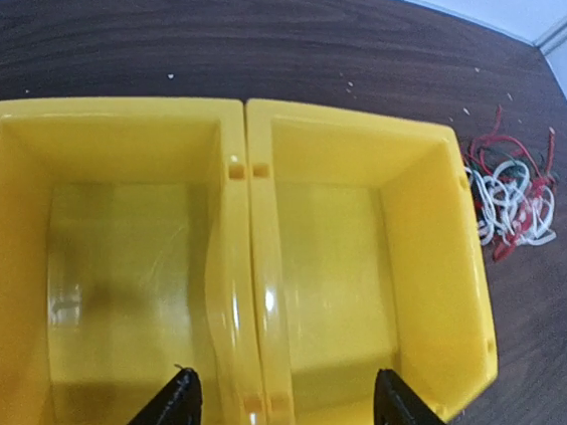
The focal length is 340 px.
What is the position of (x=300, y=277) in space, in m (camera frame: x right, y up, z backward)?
(0.010, -0.040, -0.204)

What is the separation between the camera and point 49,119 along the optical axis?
11.5cm

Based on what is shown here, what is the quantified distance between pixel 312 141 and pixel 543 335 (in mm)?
305

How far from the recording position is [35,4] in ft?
0.687

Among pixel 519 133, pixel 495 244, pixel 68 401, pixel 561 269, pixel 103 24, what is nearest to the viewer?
pixel 68 401

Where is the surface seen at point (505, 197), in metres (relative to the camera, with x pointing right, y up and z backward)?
(0.171, 0.012, -0.223)

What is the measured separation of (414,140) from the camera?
0.547ft

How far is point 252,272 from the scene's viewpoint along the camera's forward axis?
12.1 centimetres

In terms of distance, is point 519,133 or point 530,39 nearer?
point 519,133

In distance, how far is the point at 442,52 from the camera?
324 millimetres

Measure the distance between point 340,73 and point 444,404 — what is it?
25.5 cm

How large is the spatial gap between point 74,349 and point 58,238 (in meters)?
0.065

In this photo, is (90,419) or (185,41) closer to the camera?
(90,419)

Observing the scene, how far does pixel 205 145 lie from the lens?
0.156 meters

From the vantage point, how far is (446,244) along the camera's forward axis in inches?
6.69

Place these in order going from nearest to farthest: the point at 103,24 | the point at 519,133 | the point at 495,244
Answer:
the point at 103,24
the point at 495,244
the point at 519,133

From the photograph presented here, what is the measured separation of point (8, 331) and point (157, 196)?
0.376 feet

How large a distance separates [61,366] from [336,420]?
156mm

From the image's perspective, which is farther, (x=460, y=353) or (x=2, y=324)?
(x=460, y=353)

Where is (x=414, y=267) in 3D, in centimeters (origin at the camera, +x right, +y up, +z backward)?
(8.1, -3.4, -19.6)

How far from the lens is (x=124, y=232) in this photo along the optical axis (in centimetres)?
18.3

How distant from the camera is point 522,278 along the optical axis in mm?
263

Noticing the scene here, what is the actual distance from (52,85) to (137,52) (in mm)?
69
